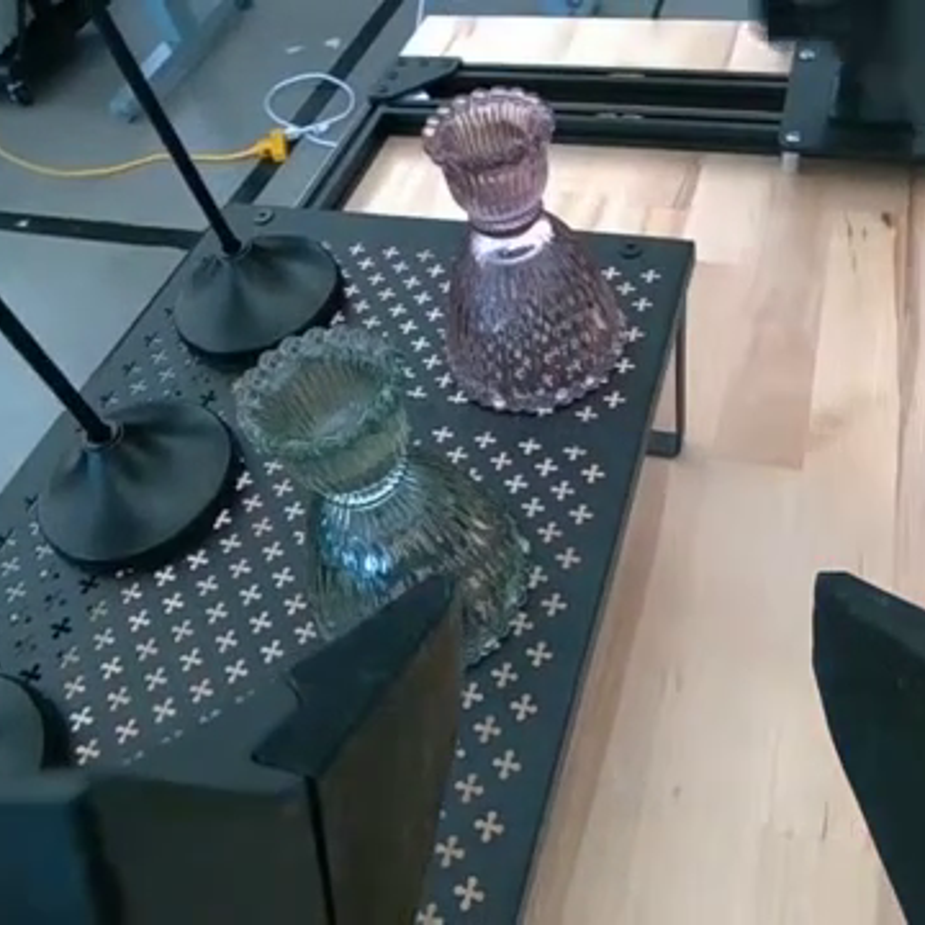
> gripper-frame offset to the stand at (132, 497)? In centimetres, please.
15.1 centimetres left / 4.4 centimetres down / 15.0 centimetres forward.
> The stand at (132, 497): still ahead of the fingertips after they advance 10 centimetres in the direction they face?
Yes.
